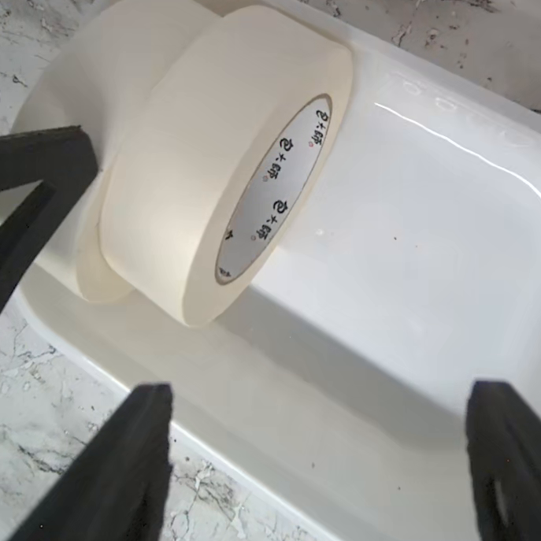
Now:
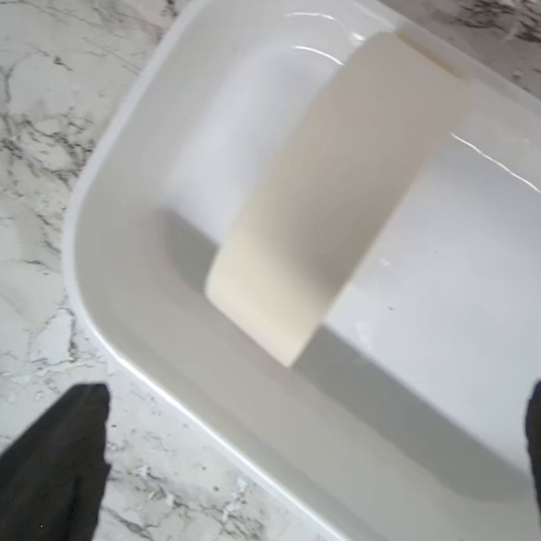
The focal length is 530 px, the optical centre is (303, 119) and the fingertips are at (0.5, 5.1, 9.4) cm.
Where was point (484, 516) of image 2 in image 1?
[420, 463]
